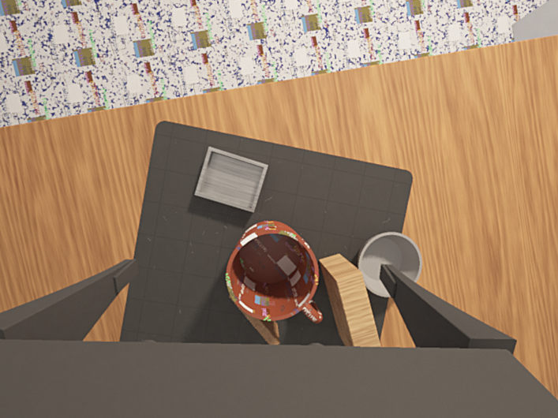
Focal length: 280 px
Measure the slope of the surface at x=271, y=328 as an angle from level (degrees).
89

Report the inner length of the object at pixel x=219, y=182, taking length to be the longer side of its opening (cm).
6.2

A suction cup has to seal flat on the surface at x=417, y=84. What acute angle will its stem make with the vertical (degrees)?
0

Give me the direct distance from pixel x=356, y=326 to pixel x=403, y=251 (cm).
12.7

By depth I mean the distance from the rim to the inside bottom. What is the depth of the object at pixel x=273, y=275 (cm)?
8.8

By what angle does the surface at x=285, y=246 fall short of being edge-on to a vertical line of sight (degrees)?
90

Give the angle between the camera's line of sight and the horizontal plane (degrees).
85

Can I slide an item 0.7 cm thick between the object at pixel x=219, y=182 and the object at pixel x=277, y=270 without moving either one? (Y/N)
Y

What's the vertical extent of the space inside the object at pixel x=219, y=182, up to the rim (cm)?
1.4

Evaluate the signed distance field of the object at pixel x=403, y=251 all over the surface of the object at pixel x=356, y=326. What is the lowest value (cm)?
1.1

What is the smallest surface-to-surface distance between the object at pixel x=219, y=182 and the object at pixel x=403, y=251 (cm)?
13.4

